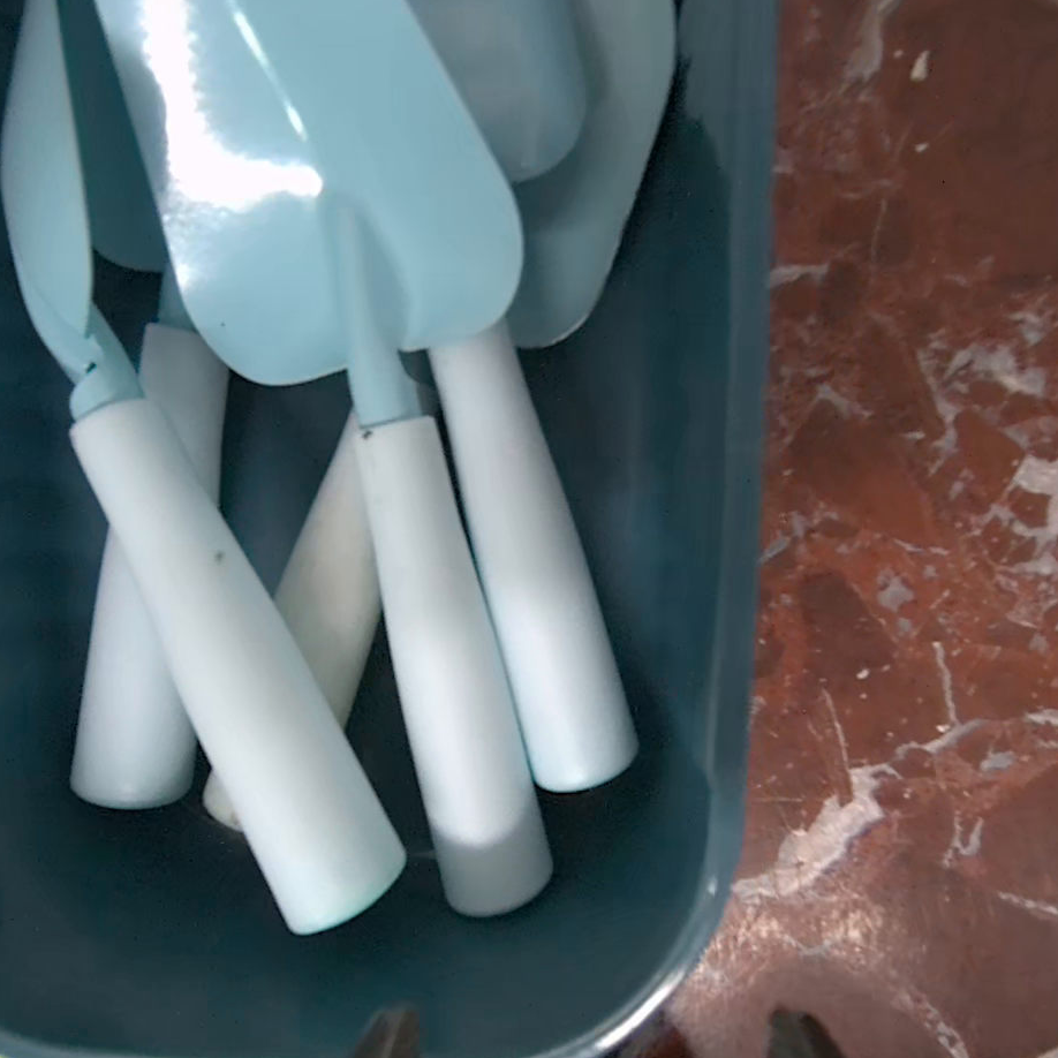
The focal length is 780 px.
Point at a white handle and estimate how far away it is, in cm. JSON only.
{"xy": [579, 731], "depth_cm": 17.0}
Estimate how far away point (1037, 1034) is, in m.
0.203
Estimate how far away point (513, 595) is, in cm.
16.6
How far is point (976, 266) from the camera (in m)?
0.179
